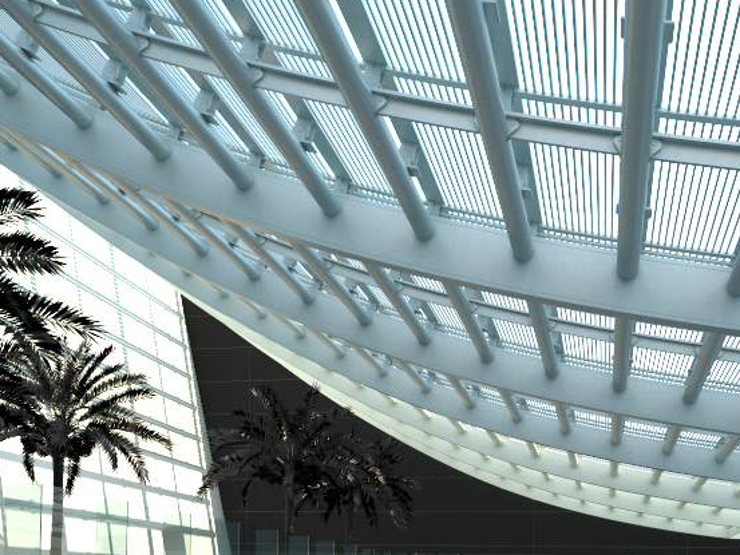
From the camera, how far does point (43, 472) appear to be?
29206 millimetres

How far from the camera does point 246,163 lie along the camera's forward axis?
12177 millimetres

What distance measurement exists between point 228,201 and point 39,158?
7.72m

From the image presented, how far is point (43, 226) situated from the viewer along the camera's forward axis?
34.1 meters

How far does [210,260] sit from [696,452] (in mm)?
10017

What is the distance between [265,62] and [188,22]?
1.53 meters

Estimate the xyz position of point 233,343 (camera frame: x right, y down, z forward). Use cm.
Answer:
(-517, 243, 4467)

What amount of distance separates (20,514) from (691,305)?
328 inches

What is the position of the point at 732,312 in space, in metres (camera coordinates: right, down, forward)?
(3.21, 0.34, 10.81)

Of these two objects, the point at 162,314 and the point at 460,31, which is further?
the point at 162,314

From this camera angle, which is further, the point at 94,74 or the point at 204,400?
the point at 204,400

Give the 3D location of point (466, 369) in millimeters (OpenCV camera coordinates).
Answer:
(1407, 1344, 17329)

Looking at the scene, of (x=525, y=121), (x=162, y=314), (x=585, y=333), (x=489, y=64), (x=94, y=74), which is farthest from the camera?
(x=162, y=314)

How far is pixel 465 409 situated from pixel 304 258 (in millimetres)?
9692

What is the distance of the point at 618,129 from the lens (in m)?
8.32

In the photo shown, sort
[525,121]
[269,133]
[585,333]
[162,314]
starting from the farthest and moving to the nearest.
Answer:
[162,314]
[585,333]
[269,133]
[525,121]

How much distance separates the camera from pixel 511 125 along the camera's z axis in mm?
8522

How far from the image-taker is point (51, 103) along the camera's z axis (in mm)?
12739

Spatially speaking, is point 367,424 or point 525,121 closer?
point 525,121

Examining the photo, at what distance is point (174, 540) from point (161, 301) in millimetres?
24328

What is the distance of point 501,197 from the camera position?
964 cm

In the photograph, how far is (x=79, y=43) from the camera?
36.0ft

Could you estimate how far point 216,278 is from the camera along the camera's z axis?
18471 millimetres
